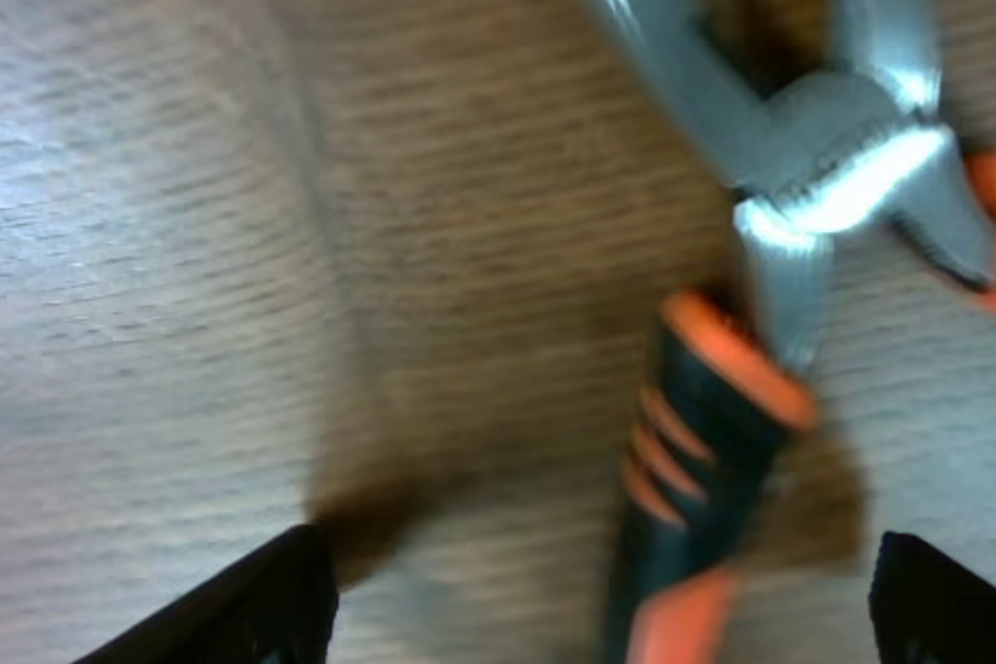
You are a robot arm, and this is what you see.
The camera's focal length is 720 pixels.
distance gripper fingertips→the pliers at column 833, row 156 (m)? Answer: 0.059 metres.
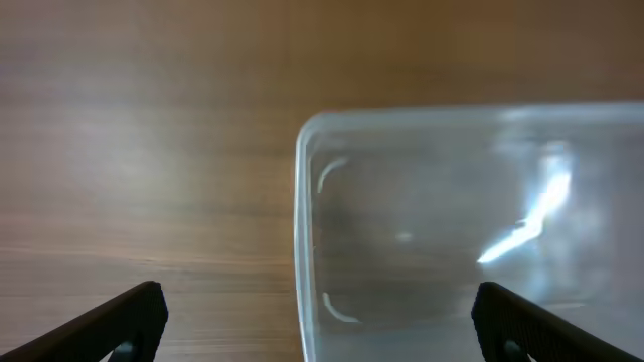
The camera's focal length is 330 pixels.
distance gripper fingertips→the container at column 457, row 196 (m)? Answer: 0.223 metres.
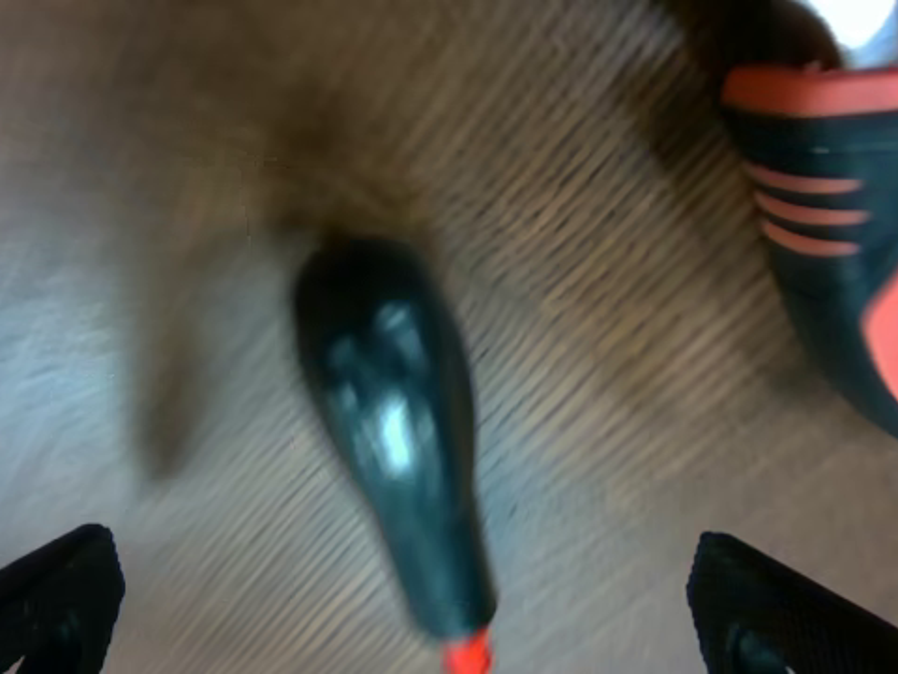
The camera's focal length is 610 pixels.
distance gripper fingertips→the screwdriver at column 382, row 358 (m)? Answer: 0.041 metres.
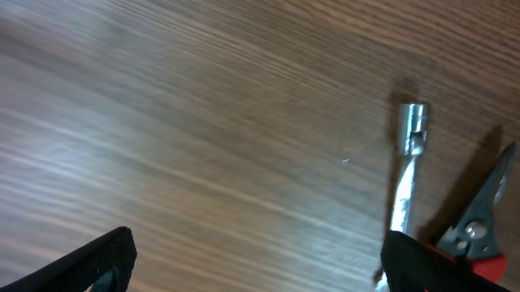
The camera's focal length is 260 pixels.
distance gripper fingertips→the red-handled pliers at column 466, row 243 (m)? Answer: 0.164 metres.
